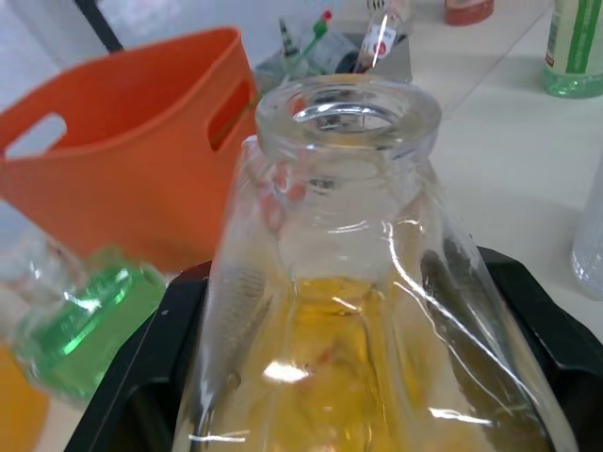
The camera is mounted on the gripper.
Which lies at a shorter distance from the camera: the green bottle located at [65, 315] or point [219, 84]?
Answer: the green bottle located at [65, 315]
So how far away from us is point [27, 322] in this picture in centimeters? A rough figure will do.
Answer: roughly 21 cm
which one is more distant point [52, 363] or point [504, 55]
Answer: point [504, 55]
Camera distance of point [510, 90] in centimeters? A rough figure will do.
Answer: roughly 38 cm
Please determine whether point [69, 30] is closer to the camera than point [96, 312]. True or false?
Answer: false
How far is the green bottle located at [65, 315] to point [219, 84] in centimeters? A rough figure will do.
Answer: roughly 18 cm
I need the actual distance from point [504, 55] to point [69, 30], not the on-screen one. (Unit: centimeters) A rough figure will do.
Answer: roughly 61 cm
